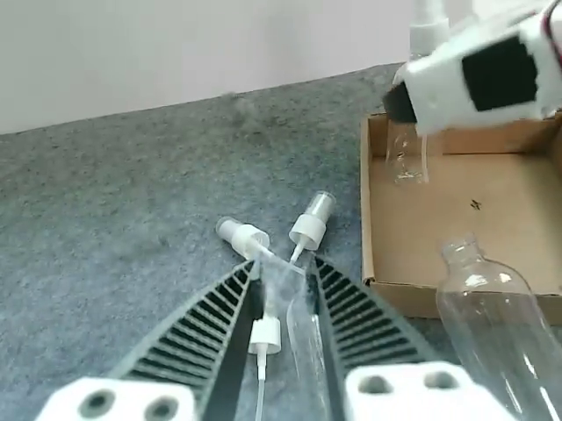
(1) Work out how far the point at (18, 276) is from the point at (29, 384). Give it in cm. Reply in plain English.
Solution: Roughly 13.1 cm.
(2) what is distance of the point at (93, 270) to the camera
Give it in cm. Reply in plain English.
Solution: That's 40.0 cm.
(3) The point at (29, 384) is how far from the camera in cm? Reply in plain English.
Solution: Maybe 31.7 cm.
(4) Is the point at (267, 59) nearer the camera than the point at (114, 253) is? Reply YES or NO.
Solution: NO.
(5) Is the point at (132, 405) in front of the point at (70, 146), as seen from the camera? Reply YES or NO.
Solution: YES.
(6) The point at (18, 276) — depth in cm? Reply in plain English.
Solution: It's 40.6 cm away.
